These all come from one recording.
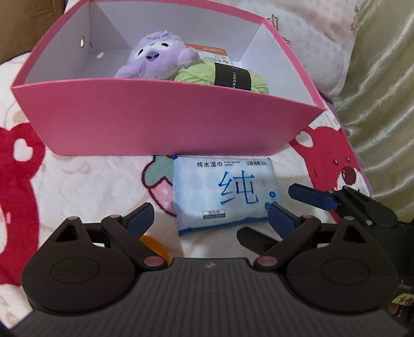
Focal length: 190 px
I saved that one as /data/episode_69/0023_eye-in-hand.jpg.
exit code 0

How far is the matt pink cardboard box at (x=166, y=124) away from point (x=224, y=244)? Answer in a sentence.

A straight line from the matt pink cardboard box at (x=166, y=124) to point (x=224, y=244) would be 12.6 centimeters long.

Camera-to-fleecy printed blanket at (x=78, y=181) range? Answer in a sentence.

Seen from the camera, the fleecy printed blanket at (x=78, y=181) lies at a depth of 16.5 centimeters.

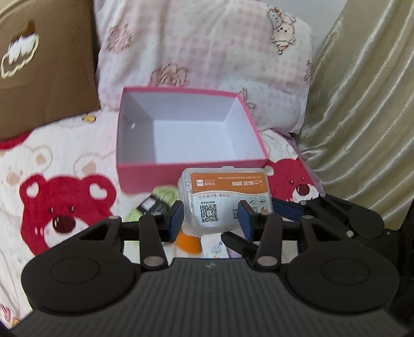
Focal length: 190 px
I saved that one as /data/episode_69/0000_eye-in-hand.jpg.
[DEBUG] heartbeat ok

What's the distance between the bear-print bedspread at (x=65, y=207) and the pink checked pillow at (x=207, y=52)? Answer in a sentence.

The estimated distance from the pink checked pillow at (x=207, y=52) to the bear-print bedspread at (x=65, y=207) is 46.5 centimeters.

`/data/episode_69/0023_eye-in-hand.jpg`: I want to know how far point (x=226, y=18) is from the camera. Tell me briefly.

In camera coordinates, point (x=226, y=18) has a depth of 23.9 centimeters.

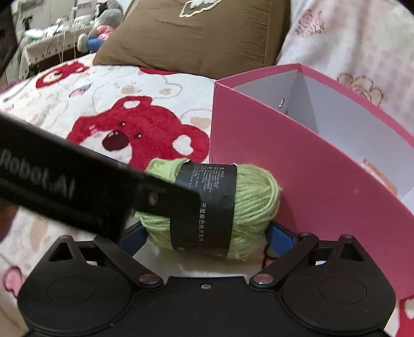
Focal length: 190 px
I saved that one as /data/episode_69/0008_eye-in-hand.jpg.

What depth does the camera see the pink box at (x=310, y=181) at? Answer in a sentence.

The range from the camera to the pink box at (x=310, y=181) is 12.8 centimeters.

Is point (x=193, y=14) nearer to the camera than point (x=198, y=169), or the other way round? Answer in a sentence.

Comparing point (x=198, y=169) and point (x=193, y=14), the smaller distance from the camera belongs to point (x=198, y=169).

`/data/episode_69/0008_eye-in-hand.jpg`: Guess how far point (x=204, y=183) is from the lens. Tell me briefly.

The depth of point (x=204, y=183) is 11.9 centimeters.

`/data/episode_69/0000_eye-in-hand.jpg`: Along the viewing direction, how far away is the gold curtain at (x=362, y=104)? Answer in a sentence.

Along the camera's viewing axis, the gold curtain at (x=362, y=104) is 58.2 centimeters out.

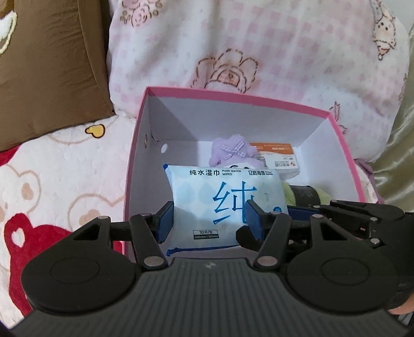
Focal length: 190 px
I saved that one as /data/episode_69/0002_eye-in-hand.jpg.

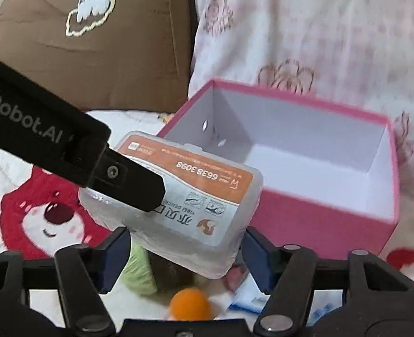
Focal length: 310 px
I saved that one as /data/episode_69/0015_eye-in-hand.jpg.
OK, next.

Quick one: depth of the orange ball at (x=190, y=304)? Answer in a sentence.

The orange ball at (x=190, y=304) has a depth from the camera of 27.6 centimeters.

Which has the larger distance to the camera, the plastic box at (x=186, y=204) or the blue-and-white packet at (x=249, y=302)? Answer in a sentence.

Checking the plastic box at (x=186, y=204) against the blue-and-white packet at (x=249, y=302), the farther from the camera turns out to be the blue-and-white packet.

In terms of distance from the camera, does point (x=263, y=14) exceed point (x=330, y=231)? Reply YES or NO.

YES

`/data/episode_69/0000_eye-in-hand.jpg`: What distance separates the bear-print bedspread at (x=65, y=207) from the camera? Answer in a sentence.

From the lens, the bear-print bedspread at (x=65, y=207) is about 28.8 centimeters away.

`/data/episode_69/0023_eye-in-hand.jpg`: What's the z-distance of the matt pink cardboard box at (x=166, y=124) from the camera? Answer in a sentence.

In camera coordinates, the matt pink cardboard box at (x=166, y=124) has a depth of 15.4 centimeters.

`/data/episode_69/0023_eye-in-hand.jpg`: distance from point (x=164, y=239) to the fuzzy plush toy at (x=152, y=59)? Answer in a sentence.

As the crow flies, point (x=164, y=239) to the fuzzy plush toy at (x=152, y=59) is 18.8 centimeters.

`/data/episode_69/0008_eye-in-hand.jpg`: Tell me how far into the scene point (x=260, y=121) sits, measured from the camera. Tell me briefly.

In camera coordinates, point (x=260, y=121) has a depth of 13.4 centimeters.

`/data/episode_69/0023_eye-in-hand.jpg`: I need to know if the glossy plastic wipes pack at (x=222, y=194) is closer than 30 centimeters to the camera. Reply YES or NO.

YES

